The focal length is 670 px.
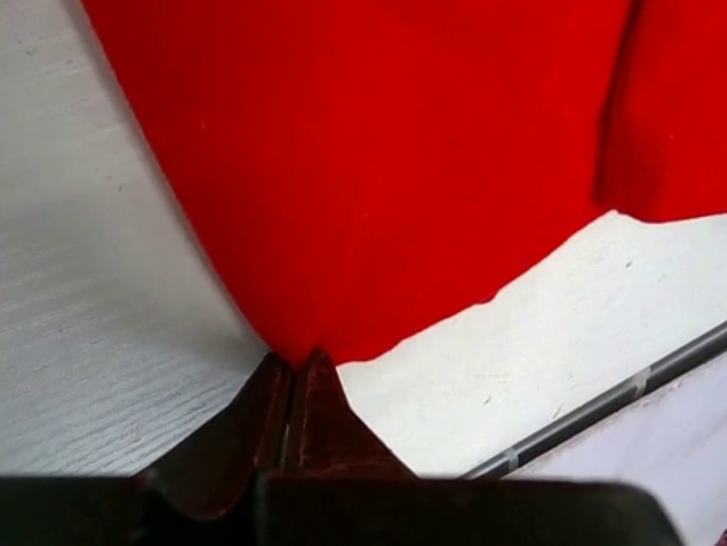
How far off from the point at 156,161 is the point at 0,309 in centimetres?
3.4

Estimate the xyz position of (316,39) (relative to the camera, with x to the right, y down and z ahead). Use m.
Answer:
(-0.007, -0.036, 0.103)

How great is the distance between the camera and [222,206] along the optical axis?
0.369ft

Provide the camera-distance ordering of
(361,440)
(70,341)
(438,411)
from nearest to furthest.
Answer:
(361,440), (70,341), (438,411)

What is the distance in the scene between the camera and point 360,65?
0.361 ft

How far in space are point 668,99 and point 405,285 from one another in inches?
2.80

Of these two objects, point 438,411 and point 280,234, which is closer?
point 280,234

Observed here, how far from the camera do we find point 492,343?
18.7 cm

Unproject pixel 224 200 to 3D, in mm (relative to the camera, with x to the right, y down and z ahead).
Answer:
(-24, -12, 112)

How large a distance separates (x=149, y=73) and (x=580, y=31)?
8.5 cm

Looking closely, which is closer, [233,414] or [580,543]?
[580,543]

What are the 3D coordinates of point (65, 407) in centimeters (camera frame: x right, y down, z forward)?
(-5.6, 2.5, 12.0)

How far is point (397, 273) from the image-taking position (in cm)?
14.6

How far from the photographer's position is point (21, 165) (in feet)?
0.30

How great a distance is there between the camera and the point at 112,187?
10.1cm

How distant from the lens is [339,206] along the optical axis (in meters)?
0.12

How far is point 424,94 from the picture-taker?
0.398 ft

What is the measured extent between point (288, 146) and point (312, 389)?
42mm

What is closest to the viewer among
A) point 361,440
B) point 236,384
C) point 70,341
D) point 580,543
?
point 580,543

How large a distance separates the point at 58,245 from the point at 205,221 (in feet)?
0.08

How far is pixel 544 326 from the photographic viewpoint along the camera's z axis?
0.650ft

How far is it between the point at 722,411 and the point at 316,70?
1.021 ft
